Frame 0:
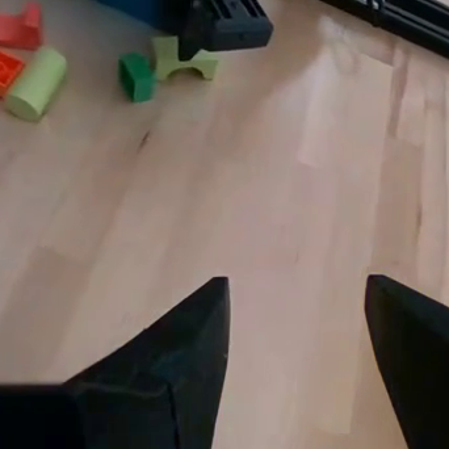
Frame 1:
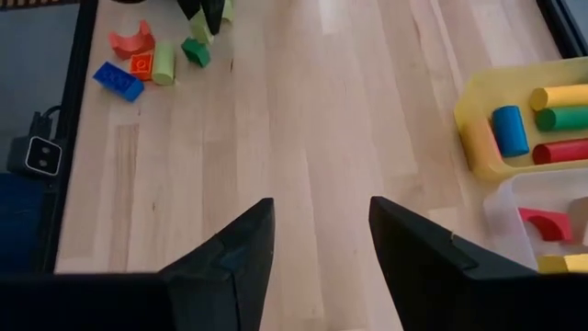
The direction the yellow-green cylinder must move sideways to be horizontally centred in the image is right.
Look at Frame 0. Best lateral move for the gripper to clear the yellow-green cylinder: right.
